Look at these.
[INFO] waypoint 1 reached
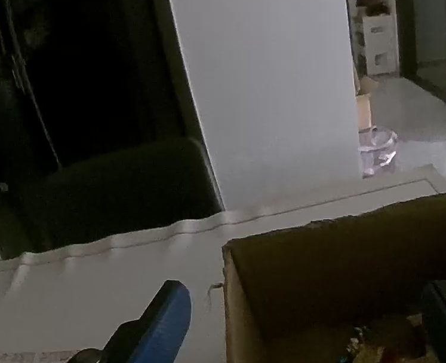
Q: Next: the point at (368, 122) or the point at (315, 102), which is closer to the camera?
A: The point at (315, 102)
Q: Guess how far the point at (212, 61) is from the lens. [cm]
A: Approximately 124 centimetres
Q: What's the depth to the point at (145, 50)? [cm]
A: Approximately 133 centimetres
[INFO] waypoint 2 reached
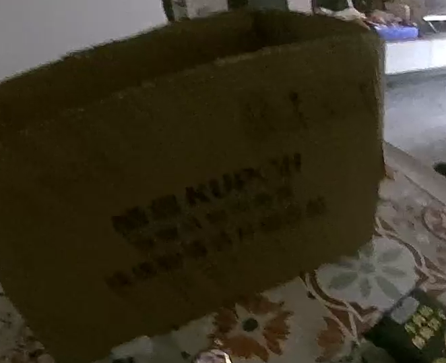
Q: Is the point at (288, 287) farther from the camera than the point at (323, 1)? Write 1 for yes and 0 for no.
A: 0
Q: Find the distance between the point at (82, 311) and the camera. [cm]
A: Approximately 21 centimetres
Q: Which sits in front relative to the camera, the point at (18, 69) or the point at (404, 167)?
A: The point at (404, 167)
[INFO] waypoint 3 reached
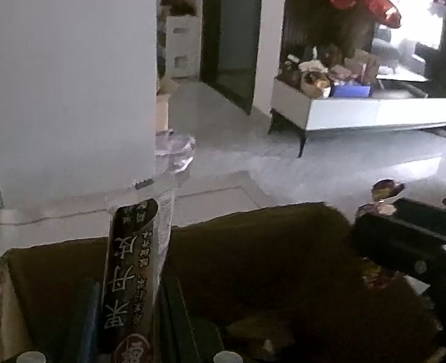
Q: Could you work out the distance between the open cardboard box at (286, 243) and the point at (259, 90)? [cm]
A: Approximately 250 centimetres
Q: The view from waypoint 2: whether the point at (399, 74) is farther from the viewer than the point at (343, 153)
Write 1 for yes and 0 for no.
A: 1
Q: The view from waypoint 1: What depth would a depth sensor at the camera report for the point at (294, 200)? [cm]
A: Approximately 60 centimetres
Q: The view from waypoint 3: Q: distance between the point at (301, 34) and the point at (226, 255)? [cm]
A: Approximately 239 centimetres
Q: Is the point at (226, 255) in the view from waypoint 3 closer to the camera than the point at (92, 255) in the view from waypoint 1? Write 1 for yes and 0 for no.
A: 1
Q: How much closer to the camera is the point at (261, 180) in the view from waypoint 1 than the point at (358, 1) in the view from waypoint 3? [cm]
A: 73 centimetres
